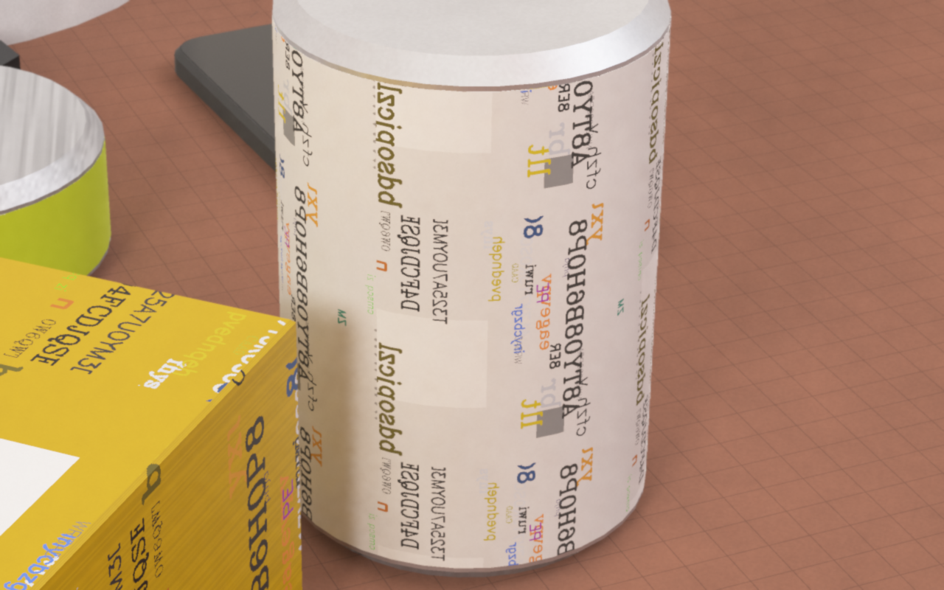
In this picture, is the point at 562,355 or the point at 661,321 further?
the point at 661,321

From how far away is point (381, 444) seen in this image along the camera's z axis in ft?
1.550

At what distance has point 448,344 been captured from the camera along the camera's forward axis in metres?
0.458

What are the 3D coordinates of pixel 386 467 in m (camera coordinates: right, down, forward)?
(-0.016, 0.033, 0.475)

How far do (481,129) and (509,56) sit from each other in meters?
0.014

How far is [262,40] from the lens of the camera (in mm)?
699

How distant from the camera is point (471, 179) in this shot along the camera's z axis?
1.450 feet

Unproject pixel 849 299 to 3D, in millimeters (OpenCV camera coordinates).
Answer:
(89, 1, 589)

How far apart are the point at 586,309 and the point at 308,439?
0.208 feet

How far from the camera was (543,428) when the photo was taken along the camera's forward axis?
1.542 ft

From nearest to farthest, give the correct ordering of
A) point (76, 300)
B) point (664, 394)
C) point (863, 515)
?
point (76, 300) → point (863, 515) → point (664, 394)

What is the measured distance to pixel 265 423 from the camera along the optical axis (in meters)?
0.430

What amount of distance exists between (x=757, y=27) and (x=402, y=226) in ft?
1.012

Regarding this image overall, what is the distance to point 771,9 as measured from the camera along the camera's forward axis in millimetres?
747

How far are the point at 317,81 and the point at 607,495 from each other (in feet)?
0.339

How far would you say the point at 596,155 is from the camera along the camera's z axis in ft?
1.470

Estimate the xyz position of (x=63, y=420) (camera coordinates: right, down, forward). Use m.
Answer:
(-0.066, 0.020, 0.403)

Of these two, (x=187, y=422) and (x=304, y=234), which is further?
(x=304, y=234)

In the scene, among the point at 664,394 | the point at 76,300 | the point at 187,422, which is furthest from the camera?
the point at 664,394

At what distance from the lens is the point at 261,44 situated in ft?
2.287

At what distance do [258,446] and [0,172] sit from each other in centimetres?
16.0

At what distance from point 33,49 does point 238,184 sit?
0.353 feet
